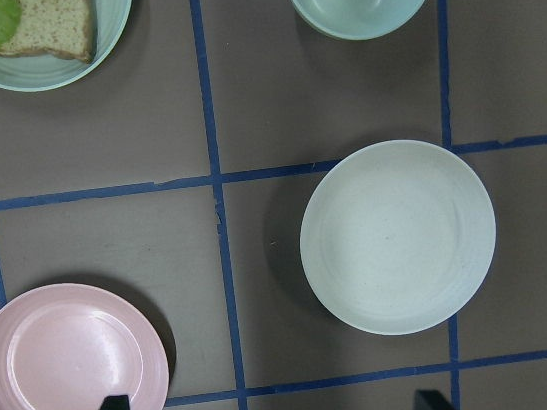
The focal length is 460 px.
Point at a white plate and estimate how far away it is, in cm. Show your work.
Location: (397, 227)
Edges: (309, 281), (486, 193)
Size in the image = sqrt((486 - 309)^2 + (281 - 193)^2) = 198 px
Real size: about 19.9 cm
Depth = focal length * real size / size in the image = 460 * 19.9 / 198 = 46.2 cm
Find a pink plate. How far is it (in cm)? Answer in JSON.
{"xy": [68, 345], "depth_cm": 50.4}
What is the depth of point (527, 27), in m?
0.468
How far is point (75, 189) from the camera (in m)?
0.481
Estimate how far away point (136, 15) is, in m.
0.455
